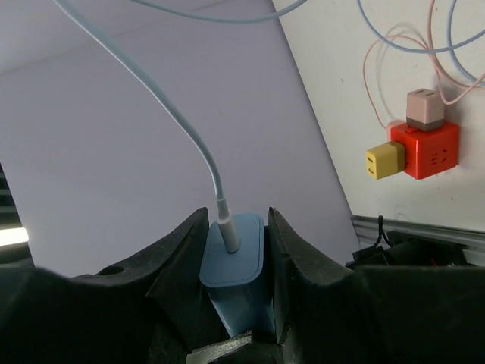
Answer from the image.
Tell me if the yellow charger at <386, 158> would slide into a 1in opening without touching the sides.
no
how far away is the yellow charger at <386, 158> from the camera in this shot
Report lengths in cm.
It's 39.3cm away.
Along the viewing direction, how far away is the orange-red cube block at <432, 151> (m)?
Somewhere near 0.374m.
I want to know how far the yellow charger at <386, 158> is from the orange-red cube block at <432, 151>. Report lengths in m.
Somewhere around 0.054m.
